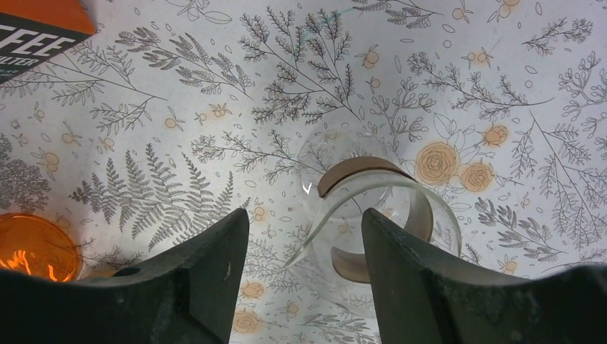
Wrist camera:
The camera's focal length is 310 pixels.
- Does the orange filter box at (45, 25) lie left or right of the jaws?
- left
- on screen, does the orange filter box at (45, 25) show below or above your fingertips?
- above
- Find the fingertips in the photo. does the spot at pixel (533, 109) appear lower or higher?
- higher
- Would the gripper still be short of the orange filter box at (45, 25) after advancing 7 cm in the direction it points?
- yes
